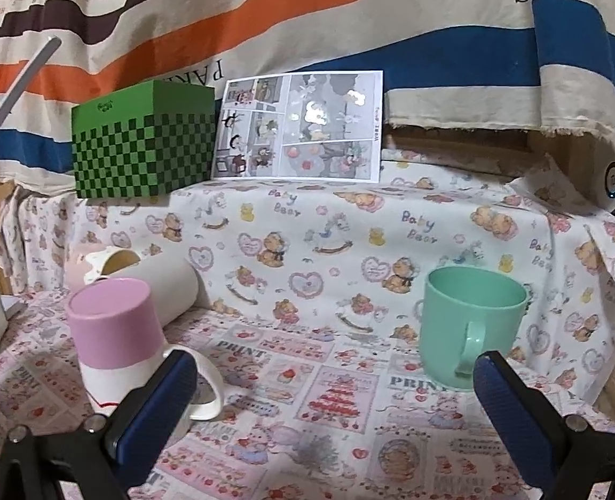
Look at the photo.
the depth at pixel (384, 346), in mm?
Maybe 317 mm.

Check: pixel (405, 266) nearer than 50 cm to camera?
Yes

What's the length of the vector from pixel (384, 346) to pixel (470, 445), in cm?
The distance is about 14.6 cm.

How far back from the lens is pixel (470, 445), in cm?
The depth is 18.2 cm.

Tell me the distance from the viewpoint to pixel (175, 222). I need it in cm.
36.2 cm, roughly.

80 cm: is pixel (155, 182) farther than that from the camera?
No

